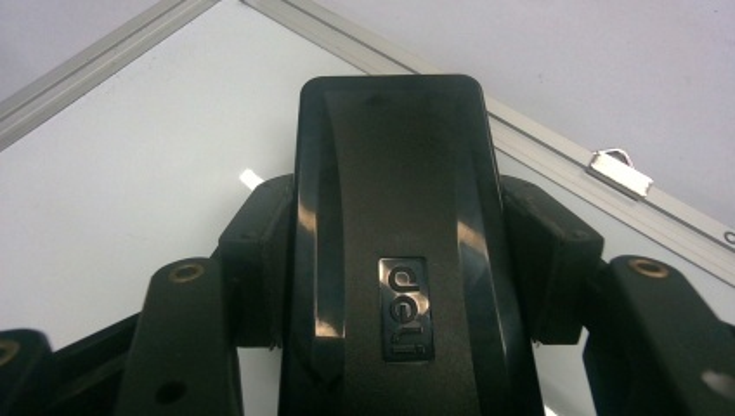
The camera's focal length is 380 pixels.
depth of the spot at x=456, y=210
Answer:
8.2 centimeters
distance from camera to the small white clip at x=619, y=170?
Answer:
11.8 centimeters
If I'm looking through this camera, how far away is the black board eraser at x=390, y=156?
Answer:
8.9 centimeters
